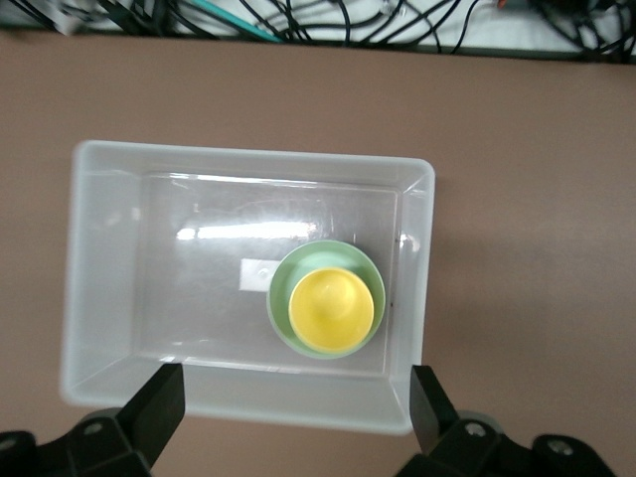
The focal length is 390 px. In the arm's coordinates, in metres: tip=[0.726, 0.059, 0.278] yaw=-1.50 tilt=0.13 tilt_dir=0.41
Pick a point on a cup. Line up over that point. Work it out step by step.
Cup: pixel (331, 308)
Spot straight below the gripper: (320, 315)
Error right in the image ~ 0.011 m
Error up in the image ~ 0.006 m
Image right, in the arm's axes = (cos(yaw), sin(yaw)) = (cos(-1.50), sin(-1.50)) = (0.071, -0.997)
Image up, in the arm's axes = (-sin(yaw), cos(yaw)) = (0.997, 0.071)
Move = error right * image right + error up * image up = 0.011 * (0.071, -0.997) + 0.006 * (0.997, 0.071) = (0.007, -0.011) m
New position = tip + move = (0.726, 0.059) + (0.007, -0.011) = (0.733, 0.048) m
Distance to move = sqrt(0.007**2 + (-0.011)**2) = 0.013 m
Lined up before moving (within 0.02 m)? 0.013 < 0.02, so yes
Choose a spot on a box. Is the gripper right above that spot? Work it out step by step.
Box: pixel (149, 268)
Spot straight below the gripper: (320, 315)
Error right in the image ~ -0.197 m
Error up in the image ~ 0.046 m
Image right, in the arm's axes = (cos(yaw), sin(yaw)) = (cos(-1.50), sin(-1.50)) = (0.071, -0.997)
Image up, in the arm's axes = (-sin(yaw), cos(yaw)) = (0.997, 0.071)
Move = error right * image right + error up * image up = -0.197 * (0.071, -0.997) + 0.046 * (0.997, 0.071) = (0.032, 0.200) m
New position = tip + move = (0.726, 0.059) + (0.032, 0.200) = (0.758, 0.259) m
Distance to move = sqrt(0.032**2 + 0.200**2) = 0.203 m
Lined up (within 0.02 m)? 0.203 >= 0.02, so no
